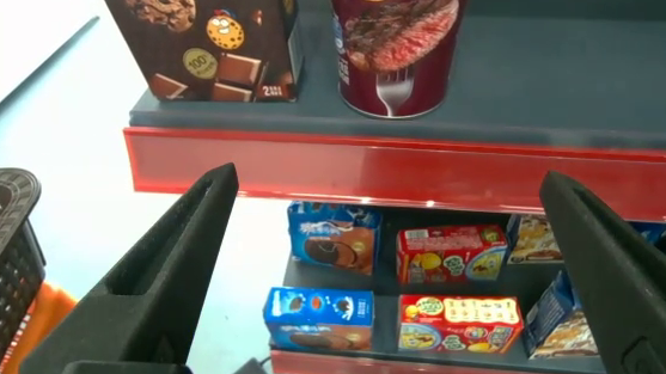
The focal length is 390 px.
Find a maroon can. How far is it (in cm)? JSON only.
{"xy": [396, 18], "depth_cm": 17.9}
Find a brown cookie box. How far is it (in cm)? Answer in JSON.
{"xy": [205, 65], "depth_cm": 21.4}
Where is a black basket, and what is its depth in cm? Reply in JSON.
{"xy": [7, 252], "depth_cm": 25.9}
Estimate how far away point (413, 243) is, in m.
0.546
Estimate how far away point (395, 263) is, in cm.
61.6
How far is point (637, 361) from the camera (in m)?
0.081
